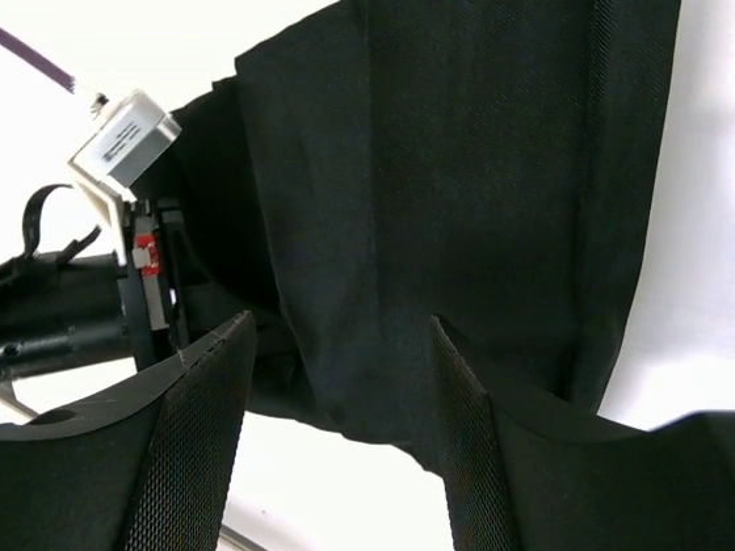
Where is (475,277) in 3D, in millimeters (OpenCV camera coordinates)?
(41, 1, 195)

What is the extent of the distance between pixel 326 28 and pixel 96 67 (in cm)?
23.3

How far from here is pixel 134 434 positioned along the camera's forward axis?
0.074 m

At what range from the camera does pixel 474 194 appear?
18.4cm

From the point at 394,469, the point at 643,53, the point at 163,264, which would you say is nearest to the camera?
the point at 643,53

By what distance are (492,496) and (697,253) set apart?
175 millimetres

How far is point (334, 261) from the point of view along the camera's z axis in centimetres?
22.6

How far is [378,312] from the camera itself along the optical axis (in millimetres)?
220

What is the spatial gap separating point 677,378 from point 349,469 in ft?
0.712

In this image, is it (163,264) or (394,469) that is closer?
(163,264)

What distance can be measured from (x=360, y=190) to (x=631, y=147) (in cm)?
10.0

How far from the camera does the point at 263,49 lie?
0.714ft

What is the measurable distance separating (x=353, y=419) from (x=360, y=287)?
0.224 feet

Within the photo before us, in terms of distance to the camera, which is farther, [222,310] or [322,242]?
[222,310]

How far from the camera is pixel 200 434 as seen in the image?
0.338ft

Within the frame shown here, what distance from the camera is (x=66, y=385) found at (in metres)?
0.548

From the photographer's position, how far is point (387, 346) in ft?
0.729

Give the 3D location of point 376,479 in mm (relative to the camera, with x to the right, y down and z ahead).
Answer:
(6, 137, 349)

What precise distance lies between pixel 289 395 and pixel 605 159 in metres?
0.200

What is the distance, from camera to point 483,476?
8.5 cm

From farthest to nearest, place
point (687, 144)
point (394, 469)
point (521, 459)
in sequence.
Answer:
1. point (394, 469)
2. point (687, 144)
3. point (521, 459)

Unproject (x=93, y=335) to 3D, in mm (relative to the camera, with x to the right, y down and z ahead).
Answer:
(-129, 28, 240)
